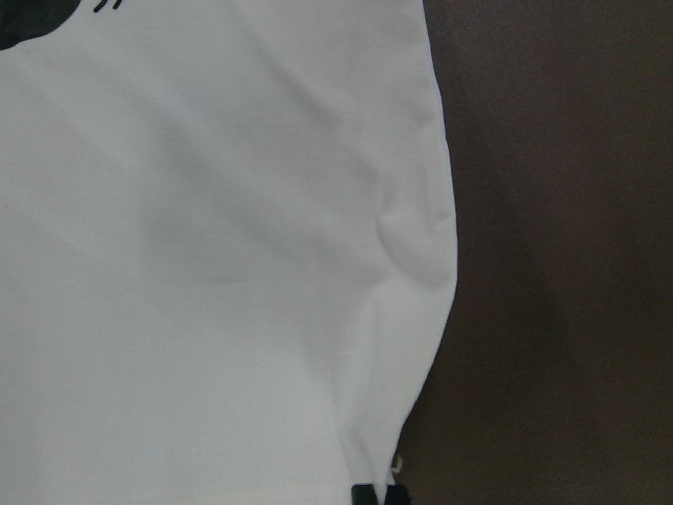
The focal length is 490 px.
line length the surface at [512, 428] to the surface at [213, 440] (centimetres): 13.3
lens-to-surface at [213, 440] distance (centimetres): 22.4
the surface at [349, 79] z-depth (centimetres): 22.8
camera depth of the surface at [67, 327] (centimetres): 23.8
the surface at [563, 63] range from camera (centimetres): 21.6
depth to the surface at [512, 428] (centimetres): 20.8
